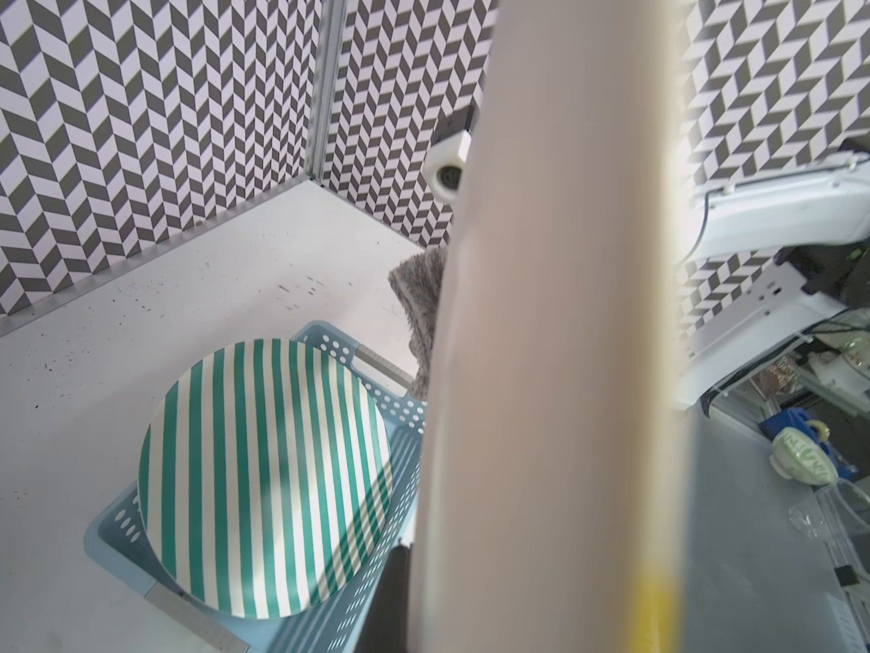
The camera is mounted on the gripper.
1. Please check if the green-striped plate @ 263,476's width goes beyond 58 cm. True or false?
false
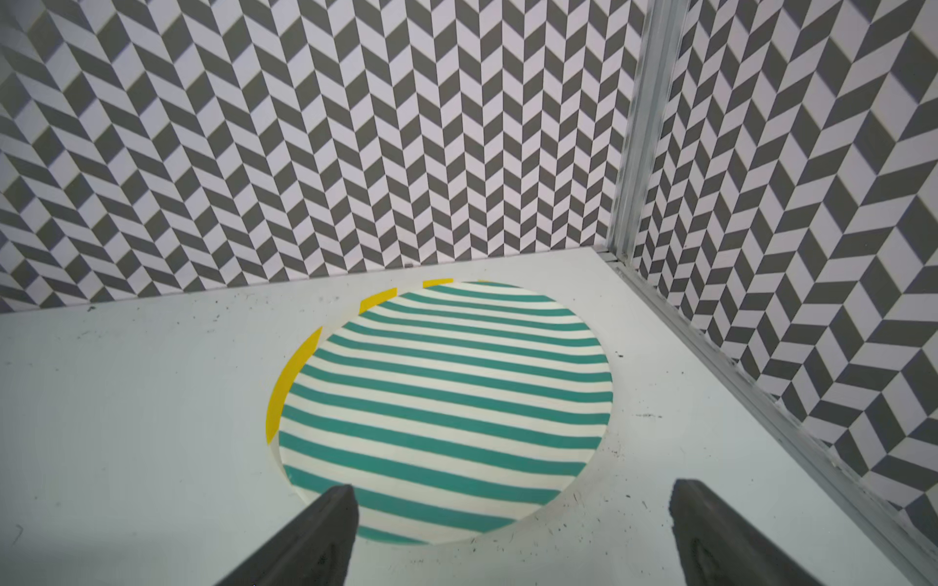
2. Please check if the striped plate @ 447,395's width goes beyond 40 cm. True or false?
false
